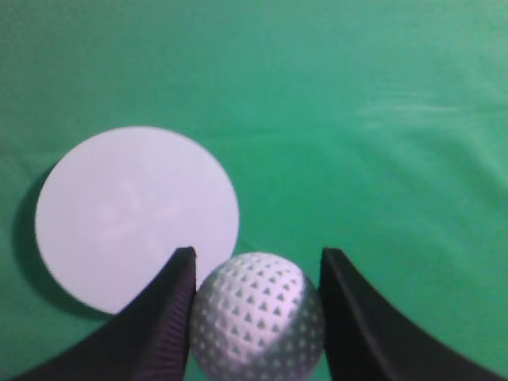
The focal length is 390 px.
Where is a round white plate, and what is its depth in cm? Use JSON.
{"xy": [138, 194], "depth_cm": 23.8}
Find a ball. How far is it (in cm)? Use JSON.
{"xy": [258, 317], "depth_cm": 9.7}
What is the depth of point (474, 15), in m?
0.270
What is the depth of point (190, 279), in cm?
10.0
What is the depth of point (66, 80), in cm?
24.3
